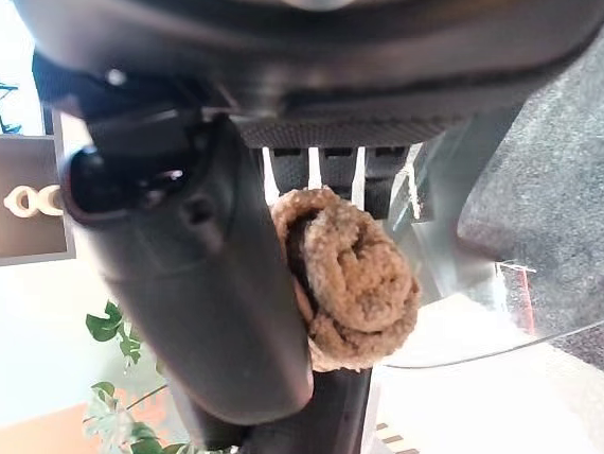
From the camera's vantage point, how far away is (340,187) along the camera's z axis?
14.2 centimetres

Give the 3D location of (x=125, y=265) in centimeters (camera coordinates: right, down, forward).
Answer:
(-3.7, 0.8, 6.7)

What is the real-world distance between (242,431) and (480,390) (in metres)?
0.72

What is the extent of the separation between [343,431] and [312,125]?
165 mm

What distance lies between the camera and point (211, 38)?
0.159ft

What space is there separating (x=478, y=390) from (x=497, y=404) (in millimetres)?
44

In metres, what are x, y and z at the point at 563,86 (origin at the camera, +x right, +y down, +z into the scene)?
(0.431, -0.232, 0.527)

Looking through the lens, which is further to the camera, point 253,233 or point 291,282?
point 291,282

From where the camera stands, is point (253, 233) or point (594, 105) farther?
point (594, 105)

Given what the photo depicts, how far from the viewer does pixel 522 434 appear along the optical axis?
622 millimetres

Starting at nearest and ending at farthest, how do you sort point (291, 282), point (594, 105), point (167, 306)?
point (167, 306) < point (291, 282) < point (594, 105)

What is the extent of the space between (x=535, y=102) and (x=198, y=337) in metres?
0.70

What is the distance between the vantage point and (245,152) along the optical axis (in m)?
0.07

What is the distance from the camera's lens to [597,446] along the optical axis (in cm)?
51.5

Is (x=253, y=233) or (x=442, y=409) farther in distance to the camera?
(x=442, y=409)

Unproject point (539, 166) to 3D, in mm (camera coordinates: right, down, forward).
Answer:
(424, -109, 569)

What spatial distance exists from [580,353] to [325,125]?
2.278ft

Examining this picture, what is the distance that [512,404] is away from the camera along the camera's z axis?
0.64 meters

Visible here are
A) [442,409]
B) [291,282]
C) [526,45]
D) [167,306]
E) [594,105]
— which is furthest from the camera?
[442,409]

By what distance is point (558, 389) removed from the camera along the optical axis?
56.1 cm

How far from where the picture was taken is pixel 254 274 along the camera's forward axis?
79 mm

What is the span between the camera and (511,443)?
25.42 inches

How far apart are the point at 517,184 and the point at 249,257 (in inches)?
26.83
